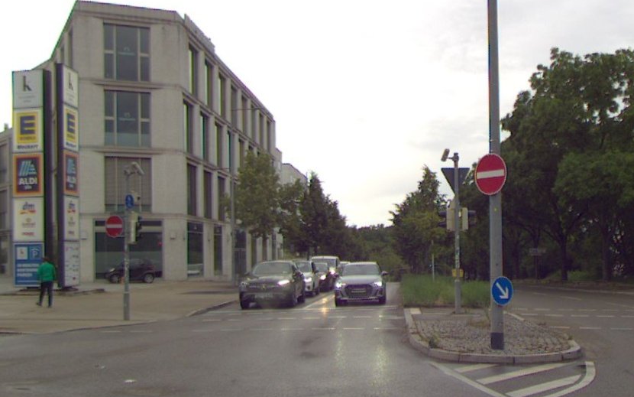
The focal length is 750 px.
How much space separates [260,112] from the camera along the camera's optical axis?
79978mm

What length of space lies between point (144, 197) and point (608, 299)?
3303 cm

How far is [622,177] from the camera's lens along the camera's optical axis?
122 ft

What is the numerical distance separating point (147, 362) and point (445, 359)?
4148 mm

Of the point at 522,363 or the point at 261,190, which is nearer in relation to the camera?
the point at 522,363

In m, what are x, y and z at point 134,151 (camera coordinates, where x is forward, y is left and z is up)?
(48.46, 11.25, 2.74)

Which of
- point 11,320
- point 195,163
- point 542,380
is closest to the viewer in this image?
point 542,380

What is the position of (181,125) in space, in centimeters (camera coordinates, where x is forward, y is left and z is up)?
(5242, 907, 473)

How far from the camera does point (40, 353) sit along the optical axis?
39.3 feet

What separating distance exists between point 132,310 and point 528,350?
14428 mm

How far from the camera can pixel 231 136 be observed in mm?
65700

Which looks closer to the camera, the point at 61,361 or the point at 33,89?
the point at 61,361

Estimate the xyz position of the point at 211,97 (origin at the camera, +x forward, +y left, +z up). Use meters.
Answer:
(59.14, 7.91, 7.36)

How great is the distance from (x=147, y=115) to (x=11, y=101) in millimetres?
13721

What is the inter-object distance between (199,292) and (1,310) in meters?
8.63

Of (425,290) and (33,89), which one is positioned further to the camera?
(33,89)

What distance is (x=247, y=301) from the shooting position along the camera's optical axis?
24.9m

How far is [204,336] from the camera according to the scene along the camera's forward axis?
45.1ft

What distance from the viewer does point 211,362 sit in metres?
10.3

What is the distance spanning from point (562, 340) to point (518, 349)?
38.9 inches

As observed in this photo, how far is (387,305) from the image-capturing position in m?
21.1

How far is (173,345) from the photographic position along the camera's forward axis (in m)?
12.5

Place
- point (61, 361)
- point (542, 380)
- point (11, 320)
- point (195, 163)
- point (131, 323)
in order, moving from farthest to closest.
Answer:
point (195, 163) → point (11, 320) → point (131, 323) → point (61, 361) → point (542, 380)
